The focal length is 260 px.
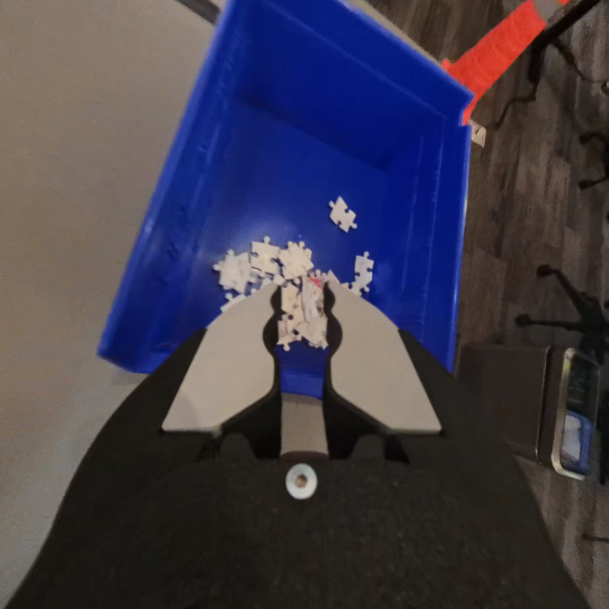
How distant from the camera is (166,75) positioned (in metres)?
0.240

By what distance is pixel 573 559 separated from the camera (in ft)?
4.534

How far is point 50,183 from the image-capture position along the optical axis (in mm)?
199

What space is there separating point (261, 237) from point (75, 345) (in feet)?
0.569

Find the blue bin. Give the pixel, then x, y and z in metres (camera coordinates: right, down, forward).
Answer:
(197, 198), at (-0.078, -0.078, 0.186)

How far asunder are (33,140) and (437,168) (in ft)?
1.119

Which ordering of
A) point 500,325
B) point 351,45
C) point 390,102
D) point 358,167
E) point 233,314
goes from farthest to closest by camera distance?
point 500,325, point 358,167, point 390,102, point 351,45, point 233,314

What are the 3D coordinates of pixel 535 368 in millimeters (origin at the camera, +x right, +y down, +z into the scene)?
(858, 237, 949)

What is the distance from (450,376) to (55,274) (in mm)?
263

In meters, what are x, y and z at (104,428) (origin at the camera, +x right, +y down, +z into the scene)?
(-0.048, 0.030, 0.062)

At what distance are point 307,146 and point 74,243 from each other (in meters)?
0.239

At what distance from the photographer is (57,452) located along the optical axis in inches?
7.14

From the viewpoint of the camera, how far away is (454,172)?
0.748 feet

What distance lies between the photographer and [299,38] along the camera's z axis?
0.214m

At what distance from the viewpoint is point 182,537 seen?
0.138 ft

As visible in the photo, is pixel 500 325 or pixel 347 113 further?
pixel 500 325

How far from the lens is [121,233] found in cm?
21.2

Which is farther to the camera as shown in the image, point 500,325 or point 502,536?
point 500,325
